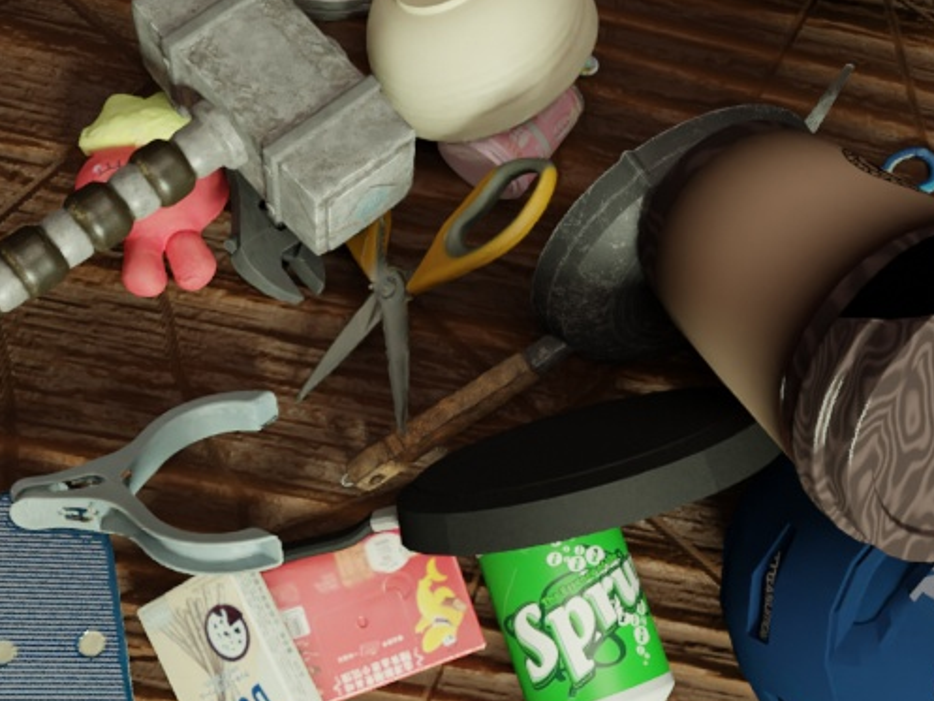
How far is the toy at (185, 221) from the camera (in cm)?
105.4
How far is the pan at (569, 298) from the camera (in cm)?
104.2
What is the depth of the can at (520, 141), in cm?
110.2
